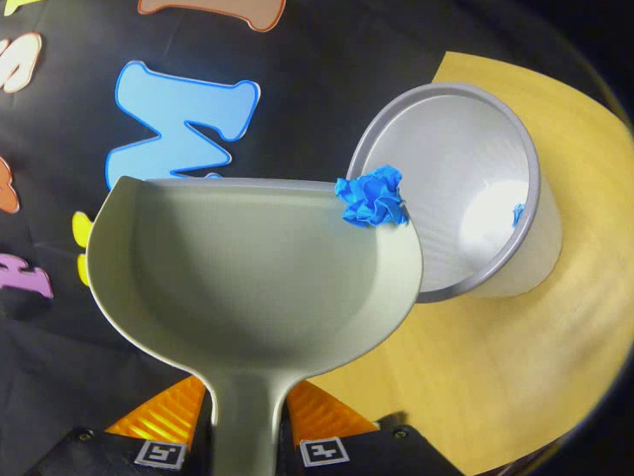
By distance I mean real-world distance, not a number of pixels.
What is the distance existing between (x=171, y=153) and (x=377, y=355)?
2.175 ft

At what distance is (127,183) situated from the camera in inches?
6.02

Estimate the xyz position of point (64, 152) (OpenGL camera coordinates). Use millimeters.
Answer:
(-537, 237, -389)

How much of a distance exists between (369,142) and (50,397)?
1408 mm

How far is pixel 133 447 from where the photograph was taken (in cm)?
4.5

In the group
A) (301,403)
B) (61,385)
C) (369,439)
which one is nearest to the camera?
(369,439)

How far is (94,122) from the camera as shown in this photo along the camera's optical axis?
0.386m

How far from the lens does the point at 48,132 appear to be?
0.340 metres

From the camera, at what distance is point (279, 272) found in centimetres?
16.2

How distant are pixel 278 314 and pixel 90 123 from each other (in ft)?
1.947

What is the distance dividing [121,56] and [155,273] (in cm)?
53.7

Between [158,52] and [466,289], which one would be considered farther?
[158,52]

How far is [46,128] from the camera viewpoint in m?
0.332

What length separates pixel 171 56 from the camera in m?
0.370

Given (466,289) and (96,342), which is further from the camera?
(96,342)

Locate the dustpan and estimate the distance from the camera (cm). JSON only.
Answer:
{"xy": [248, 278], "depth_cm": 15.7}

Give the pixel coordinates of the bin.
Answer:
[463, 184]

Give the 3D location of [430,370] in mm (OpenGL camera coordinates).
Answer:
(226, -259, -422)

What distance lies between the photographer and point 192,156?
1.741 ft
